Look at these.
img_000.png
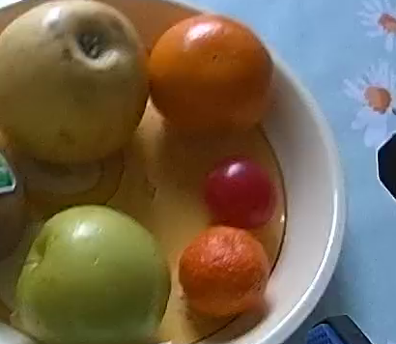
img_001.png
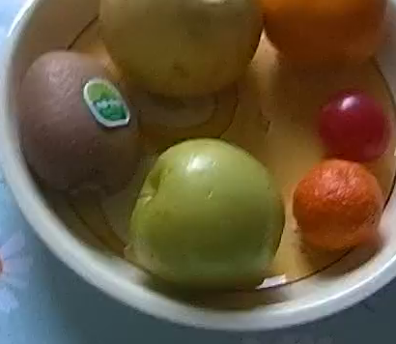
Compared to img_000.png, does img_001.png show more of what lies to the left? yes
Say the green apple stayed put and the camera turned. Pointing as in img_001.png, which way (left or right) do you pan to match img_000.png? right
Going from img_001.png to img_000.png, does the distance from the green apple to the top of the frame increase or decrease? increase
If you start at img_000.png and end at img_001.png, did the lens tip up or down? down
